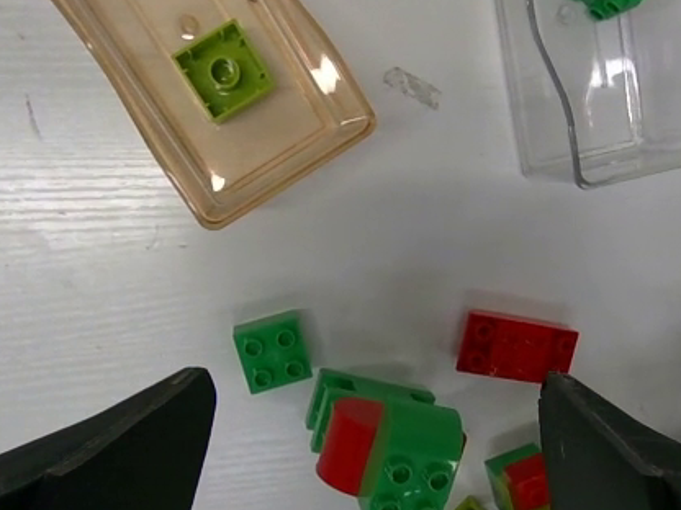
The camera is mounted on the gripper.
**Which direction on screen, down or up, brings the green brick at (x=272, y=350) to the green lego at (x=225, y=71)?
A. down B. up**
B.

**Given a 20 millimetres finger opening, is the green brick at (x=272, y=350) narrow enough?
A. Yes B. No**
B.

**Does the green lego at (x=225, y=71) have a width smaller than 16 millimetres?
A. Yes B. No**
B.

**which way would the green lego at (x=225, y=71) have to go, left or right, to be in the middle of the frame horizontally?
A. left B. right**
B.

